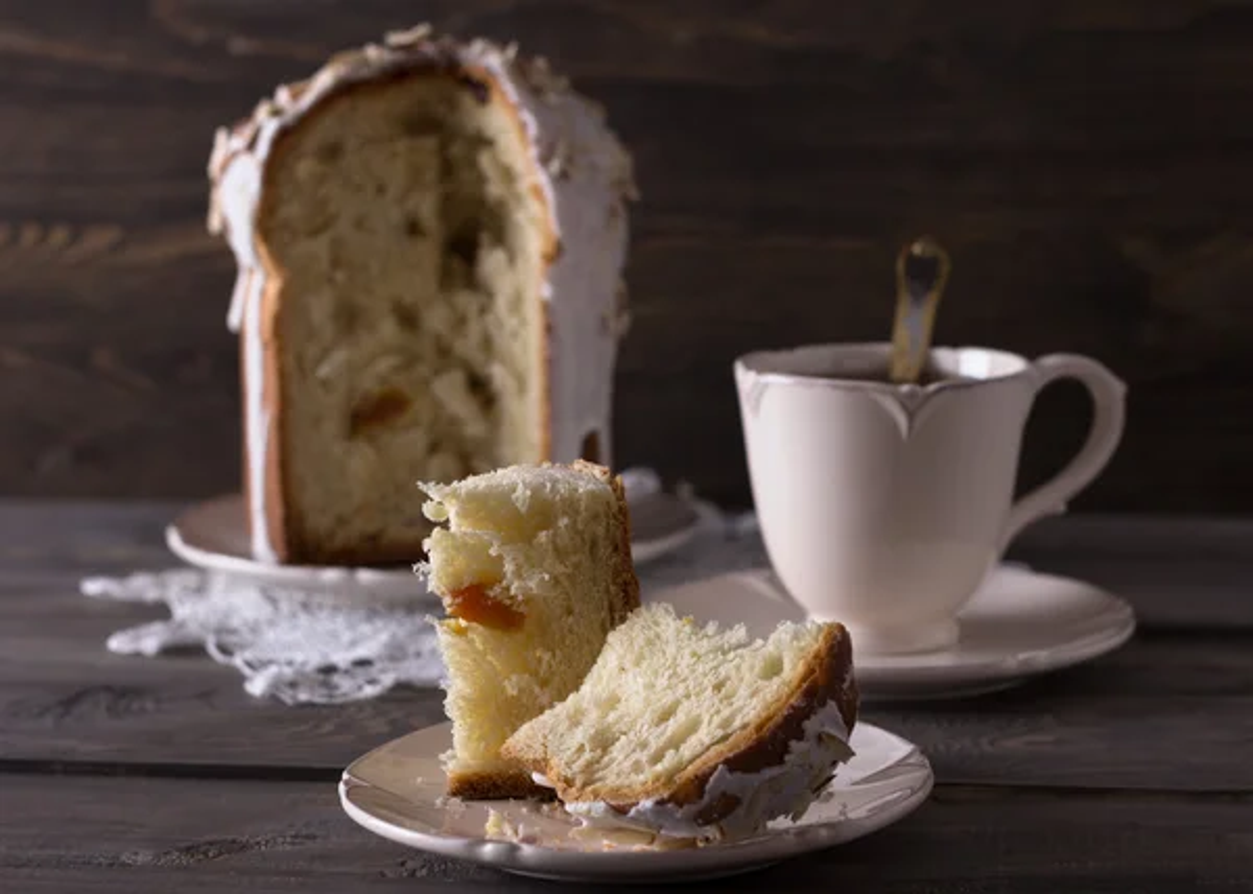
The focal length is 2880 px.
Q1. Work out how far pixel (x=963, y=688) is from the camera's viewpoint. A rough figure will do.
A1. 82 cm

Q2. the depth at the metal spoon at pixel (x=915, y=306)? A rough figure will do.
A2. 89 cm

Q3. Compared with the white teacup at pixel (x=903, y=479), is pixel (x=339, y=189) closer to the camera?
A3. no

